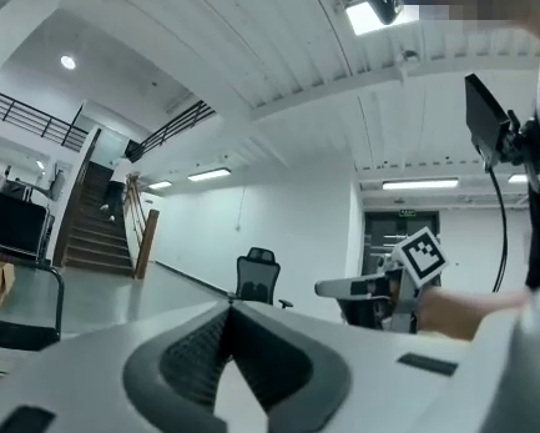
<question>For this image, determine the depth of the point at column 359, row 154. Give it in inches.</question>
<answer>114.2 in</answer>
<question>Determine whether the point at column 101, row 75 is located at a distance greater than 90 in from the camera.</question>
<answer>yes</answer>
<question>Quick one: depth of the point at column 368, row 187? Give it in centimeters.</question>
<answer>406.3 cm</answer>
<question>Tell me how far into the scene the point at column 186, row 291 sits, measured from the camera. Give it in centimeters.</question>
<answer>291.5 cm</answer>
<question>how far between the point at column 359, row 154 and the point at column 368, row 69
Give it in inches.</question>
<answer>61.1 in</answer>
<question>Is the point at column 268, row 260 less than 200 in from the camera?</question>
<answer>yes</answer>
